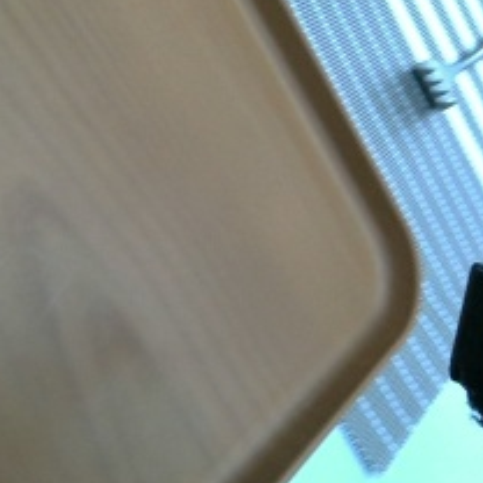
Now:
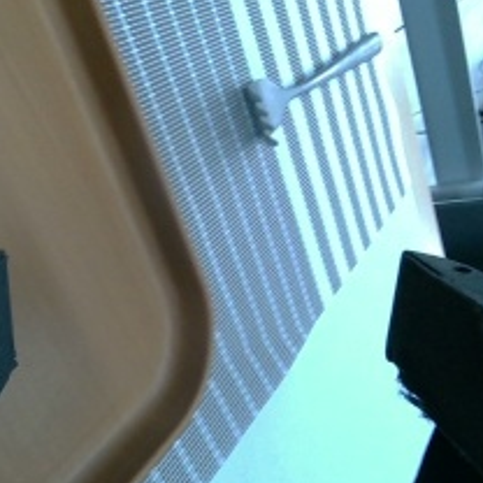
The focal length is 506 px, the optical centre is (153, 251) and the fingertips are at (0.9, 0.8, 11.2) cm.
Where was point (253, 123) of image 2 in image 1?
[425, 97]
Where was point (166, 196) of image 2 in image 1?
[368, 161]
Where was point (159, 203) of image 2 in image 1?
[360, 164]
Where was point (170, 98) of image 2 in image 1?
[352, 86]
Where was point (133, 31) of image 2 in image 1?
[315, 36]
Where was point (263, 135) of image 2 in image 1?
[436, 104]
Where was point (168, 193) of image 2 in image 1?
[366, 155]
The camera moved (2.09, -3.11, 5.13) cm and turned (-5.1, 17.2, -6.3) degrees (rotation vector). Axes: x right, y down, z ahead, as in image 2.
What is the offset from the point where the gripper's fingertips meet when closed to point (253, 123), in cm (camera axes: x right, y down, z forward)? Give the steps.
In image 1: (425, 97)
Lens distortion: small
Corrected for the turn = (425, 97) rotated by (5.1, -17.2, 6.3) degrees = (272, 87)
Disparity in y = 87 − 123 = -36 px
Pixels from centre = 87 − 251 = -164 px
Depth = (focal length × move down − pixels from centre × move ahead) ÷ disparity = (506 × (-3.11) − (-164) × 5.13) ÷ (-36) = (-1573.66 − (-841.32)) ÷ (-36) = -732.34 ÷ (-36) = 20.3 cm
Right of the camera = (x − centre x) × depth ÷ focal length = (253 − 153) × 20.3 ÷ 506 = 4.0 cm
Down from the camera = (y − centre y) × depth ÷ focal length = (123 − 251) × 20.3 ÷ 506 = -5.1 cm
From the fingertips = (right, down, depth) − fingertips = (4.0, -5.1, 20.3) − (0.9, 0.8, 11.2) = (3.1, -5.9, 9.1) cm
If I closed now, would that point be between the fingertips? no
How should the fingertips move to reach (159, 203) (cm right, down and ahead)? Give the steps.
In image 1: (360, 164)
Lens distortion: small
Corrected for the turn = (360, 164) rotated by (5.1, -17.2, 6.3) degrees = (210, 139)
Disparity in y = 139 − 203 = -64 px
Pixels from centre = 139 − 251 = -112 px
Depth = (focal length × move down − pixels from centre × move ahead) ÷ disparity = (506 × (-3.11) − (-112) × 5.13) ÷ (-64) = (-1573.66 − (-574.56)) ÷ (-64) = -999.1 ÷ (-64) = 15.6 cm
Right of the camera = (x − centre x) × depth ÷ focal length = (159 − 153) × 15.6 ÷ 506 = 0.2 cm
Down from the camera = (y − centre y) × depth ÷ focal length = (203 − 251) × 15.6 ÷ 506 = -1.5 cm
From the fingertips = (right, down, depth) − fingertips = (0.2, -1.5, 15.6) − (0.9, 0.8, 11.2) = (-0.7, -2.3, 4.4) cm
If I closed now, would that point be between the fingertips? no
